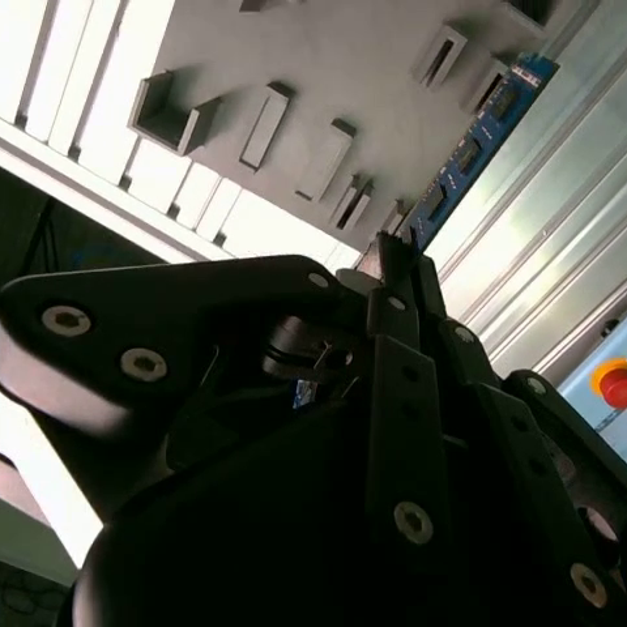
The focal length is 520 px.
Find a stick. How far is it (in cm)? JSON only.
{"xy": [477, 137], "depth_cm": 15.8}
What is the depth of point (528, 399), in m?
0.120
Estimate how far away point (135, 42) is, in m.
0.332
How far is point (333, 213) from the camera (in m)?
0.356
